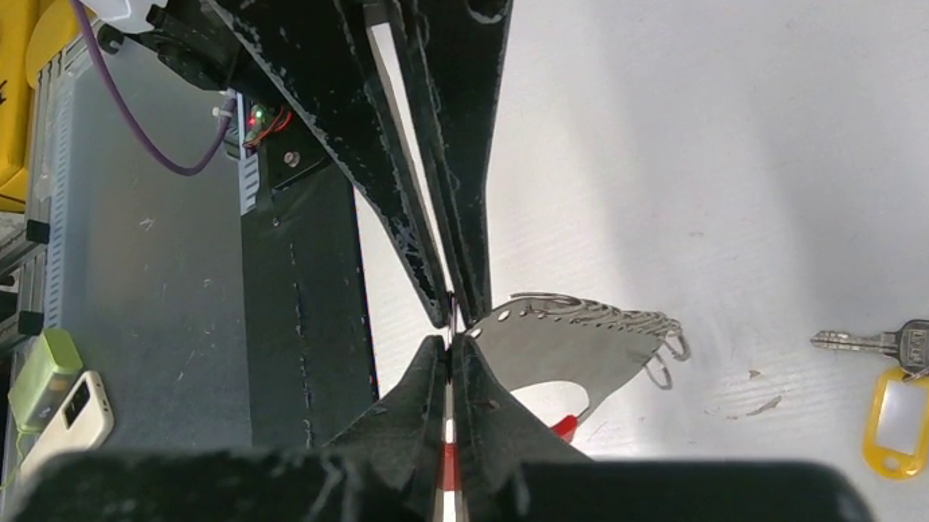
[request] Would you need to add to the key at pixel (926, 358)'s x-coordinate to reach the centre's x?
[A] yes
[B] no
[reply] [B]
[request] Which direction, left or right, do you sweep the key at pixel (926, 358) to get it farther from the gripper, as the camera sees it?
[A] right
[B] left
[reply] [A]
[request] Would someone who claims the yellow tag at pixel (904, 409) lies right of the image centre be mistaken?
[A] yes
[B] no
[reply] [B]
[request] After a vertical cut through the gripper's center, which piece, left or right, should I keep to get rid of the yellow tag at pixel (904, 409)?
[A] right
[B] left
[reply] [B]
